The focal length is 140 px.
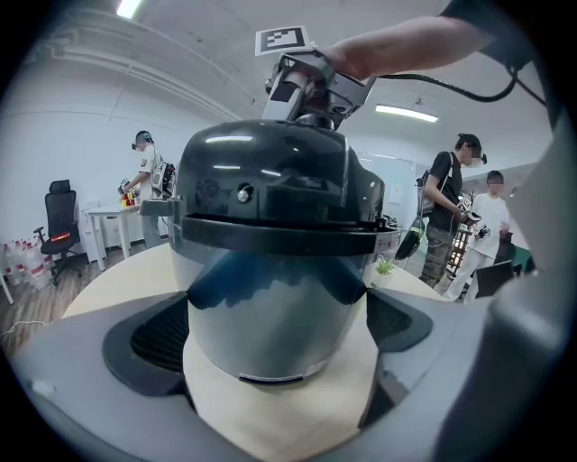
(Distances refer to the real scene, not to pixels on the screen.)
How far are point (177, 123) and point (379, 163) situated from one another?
4898 mm

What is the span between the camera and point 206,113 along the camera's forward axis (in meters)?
2.415

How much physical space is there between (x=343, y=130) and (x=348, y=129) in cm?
13.2

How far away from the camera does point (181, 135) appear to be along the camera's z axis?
2.100m

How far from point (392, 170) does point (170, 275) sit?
14.540 ft

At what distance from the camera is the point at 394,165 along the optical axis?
112.79 inches

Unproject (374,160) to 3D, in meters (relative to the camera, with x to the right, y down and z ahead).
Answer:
(2.392, -1.865, 3.064)

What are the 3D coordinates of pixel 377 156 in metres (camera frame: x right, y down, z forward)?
(2.464, -1.962, 3.012)

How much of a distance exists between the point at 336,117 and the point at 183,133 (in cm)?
351.2

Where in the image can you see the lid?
(271, 181)

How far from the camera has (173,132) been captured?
1.915m

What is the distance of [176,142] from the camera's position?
204.4 cm

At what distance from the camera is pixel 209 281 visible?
0.225 ft

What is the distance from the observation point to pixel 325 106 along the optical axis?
14.7cm

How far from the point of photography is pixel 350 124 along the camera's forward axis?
10.138 feet
